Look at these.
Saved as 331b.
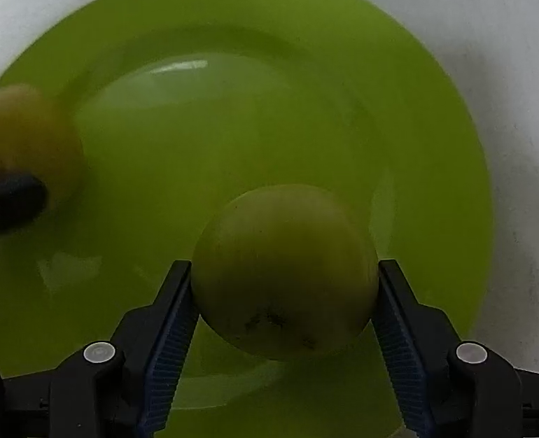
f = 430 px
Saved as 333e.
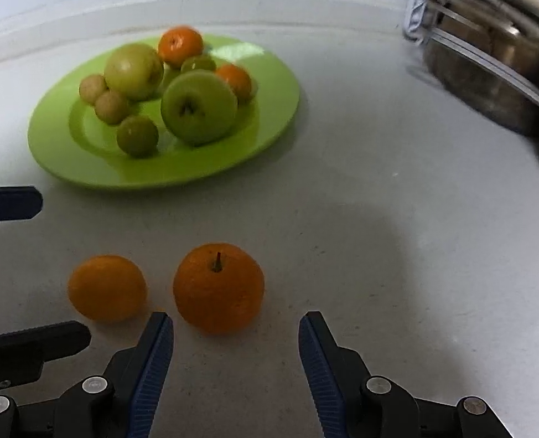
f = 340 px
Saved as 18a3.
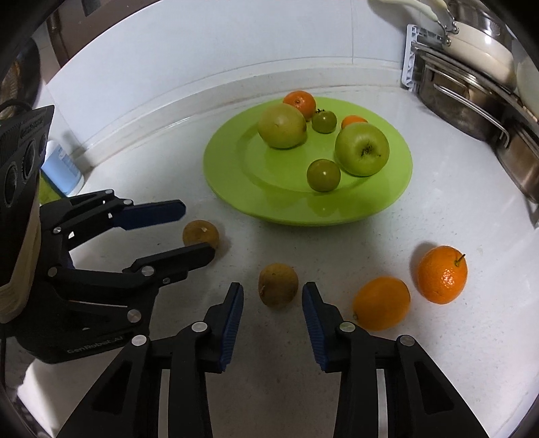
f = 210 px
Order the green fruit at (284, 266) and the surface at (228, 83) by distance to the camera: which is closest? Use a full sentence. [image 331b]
In the depth comparison of the green fruit at (284, 266) and the surface at (228, 83), the closer one is the green fruit at (284, 266).

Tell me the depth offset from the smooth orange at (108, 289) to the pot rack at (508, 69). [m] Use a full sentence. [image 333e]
Taking the smooth orange at (108, 289) as the reference, the pot rack at (508, 69) is farther away by 0.103 m.

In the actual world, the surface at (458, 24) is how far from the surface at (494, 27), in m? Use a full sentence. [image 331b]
A straight line from the surface at (458, 24) to the surface at (494, 27) would be 0.021 m long.

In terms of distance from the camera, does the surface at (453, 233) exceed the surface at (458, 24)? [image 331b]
No.

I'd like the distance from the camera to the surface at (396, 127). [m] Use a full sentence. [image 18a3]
The estimated depth of the surface at (396, 127) from the camera is 0.230 m.

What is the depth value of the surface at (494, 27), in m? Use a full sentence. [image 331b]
From where the picture was taken, the surface at (494, 27) is about 0.184 m away.

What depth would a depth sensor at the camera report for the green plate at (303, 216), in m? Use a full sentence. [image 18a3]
The camera sees the green plate at (303, 216) at a depth of 0.150 m.

